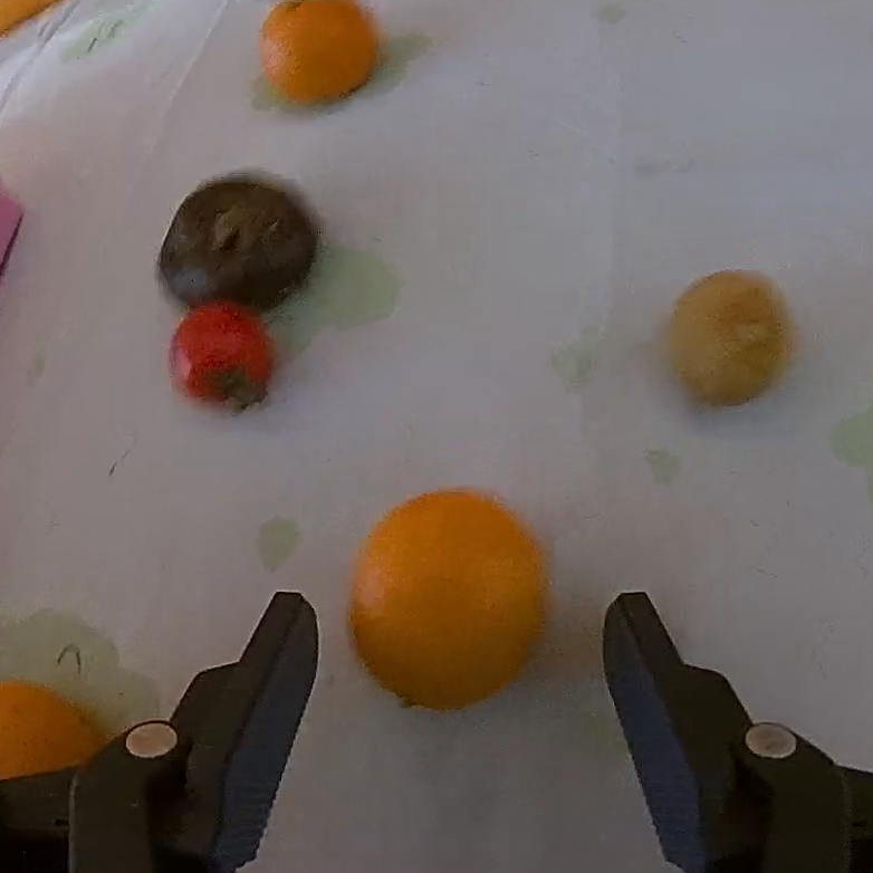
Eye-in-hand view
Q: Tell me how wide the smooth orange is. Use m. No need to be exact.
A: 0.03 m
